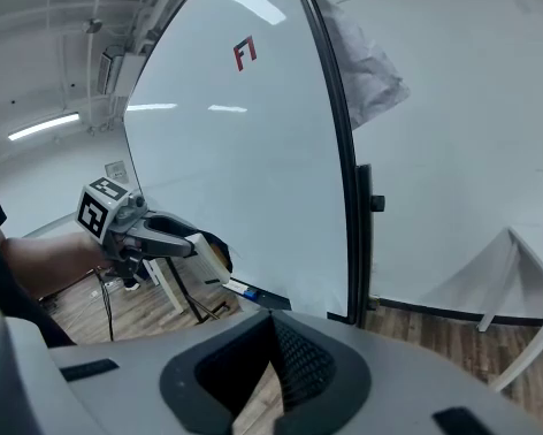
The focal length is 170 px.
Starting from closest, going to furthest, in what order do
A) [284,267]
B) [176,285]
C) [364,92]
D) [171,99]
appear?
[364,92]
[284,267]
[171,99]
[176,285]

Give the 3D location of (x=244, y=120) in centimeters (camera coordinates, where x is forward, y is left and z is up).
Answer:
(31.9, 5.3, 19.2)

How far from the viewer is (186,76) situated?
14.54 inches

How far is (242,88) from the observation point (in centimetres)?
29.4

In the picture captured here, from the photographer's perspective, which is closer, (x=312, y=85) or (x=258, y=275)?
(x=312, y=85)

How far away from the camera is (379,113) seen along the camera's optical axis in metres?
0.217

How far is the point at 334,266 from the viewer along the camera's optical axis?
0.313 metres

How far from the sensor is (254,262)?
46.1 centimetres

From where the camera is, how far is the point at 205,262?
272mm

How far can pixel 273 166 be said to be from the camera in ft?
1.045

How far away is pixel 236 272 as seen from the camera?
54.3 centimetres

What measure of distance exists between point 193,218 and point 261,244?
1.061 feet

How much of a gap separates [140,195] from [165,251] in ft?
0.368

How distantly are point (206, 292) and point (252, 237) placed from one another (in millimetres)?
1708

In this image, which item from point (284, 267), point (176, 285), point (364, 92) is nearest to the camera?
point (364, 92)

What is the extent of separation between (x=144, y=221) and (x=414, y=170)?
3.876ft

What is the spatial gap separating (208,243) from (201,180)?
10.51 inches

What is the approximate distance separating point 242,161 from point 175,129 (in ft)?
1.028

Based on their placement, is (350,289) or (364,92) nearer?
(364,92)

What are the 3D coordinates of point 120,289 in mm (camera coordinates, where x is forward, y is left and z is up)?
(2120, 2445, -1124)

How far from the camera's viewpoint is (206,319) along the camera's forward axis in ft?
4.358

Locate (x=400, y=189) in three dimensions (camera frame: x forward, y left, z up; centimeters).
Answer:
(88.0, -75.5, 17.4)

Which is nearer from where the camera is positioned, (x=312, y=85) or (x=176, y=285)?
(x=312, y=85)
